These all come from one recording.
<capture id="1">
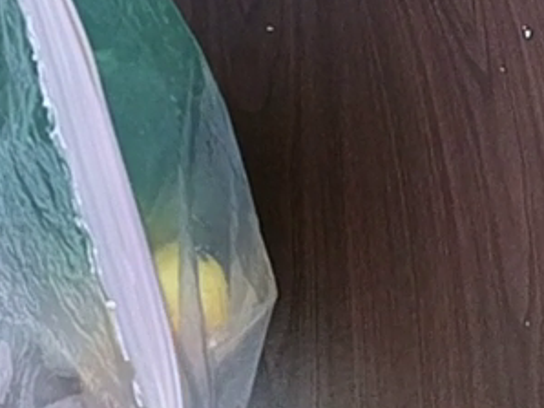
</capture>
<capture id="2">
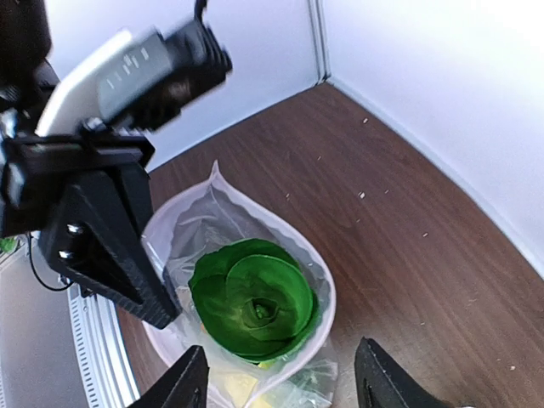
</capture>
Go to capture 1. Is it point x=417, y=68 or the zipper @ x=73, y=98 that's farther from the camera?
Point x=417, y=68 is farther.
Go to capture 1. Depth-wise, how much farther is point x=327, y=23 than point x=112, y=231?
It's 38.2 cm deeper.
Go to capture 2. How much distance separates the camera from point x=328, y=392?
The camera is 34.8 cm from point x=328, y=392.
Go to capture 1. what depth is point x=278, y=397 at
It's about 38.3 cm away.
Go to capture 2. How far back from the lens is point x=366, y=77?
63.5 cm or so.
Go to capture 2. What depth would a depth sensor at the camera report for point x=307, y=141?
It's roughly 62.8 cm from the lens.
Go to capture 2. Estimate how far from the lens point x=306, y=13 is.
I'd estimate 63.2 cm.
